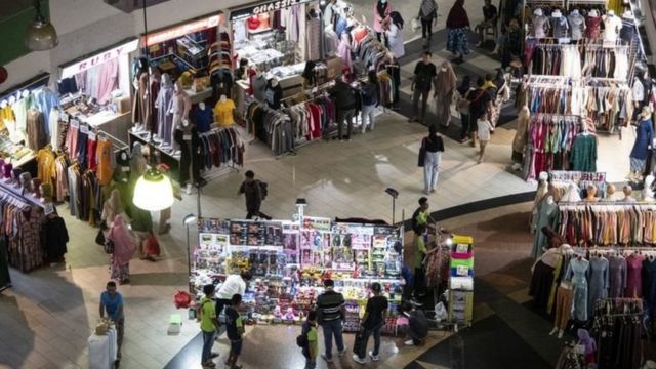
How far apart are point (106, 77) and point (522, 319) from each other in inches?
382

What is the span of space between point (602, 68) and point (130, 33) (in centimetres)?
982

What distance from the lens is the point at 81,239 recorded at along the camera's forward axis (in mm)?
23234

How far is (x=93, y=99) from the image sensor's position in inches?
1021

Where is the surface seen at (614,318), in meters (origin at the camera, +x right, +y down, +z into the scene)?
(4.21, 1.96, 19.58)

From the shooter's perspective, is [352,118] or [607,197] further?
[352,118]

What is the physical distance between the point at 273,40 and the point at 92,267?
8.72 meters

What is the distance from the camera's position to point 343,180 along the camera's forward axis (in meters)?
25.4

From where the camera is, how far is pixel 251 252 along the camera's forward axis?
2098cm

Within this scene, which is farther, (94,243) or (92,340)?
(94,243)

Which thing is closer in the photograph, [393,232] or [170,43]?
[393,232]

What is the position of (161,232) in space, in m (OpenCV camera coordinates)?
(-2.92, 0.84, 23.41)

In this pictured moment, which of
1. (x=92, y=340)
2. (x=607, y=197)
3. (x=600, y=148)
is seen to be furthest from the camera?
(x=600, y=148)

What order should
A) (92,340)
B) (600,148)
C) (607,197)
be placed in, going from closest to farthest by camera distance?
(92,340) → (607,197) → (600,148)

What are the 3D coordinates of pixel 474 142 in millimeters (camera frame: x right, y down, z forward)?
(2934, -834, 26781)

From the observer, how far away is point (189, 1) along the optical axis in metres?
26.0

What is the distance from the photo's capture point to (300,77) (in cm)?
2827

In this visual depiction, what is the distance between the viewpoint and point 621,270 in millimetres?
20531

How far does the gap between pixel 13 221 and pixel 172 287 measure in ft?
9.20

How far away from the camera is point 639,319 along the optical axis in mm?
19641

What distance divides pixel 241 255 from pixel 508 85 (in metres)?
8.74

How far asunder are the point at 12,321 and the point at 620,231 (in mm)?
9878

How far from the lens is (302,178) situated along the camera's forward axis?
83.3ft
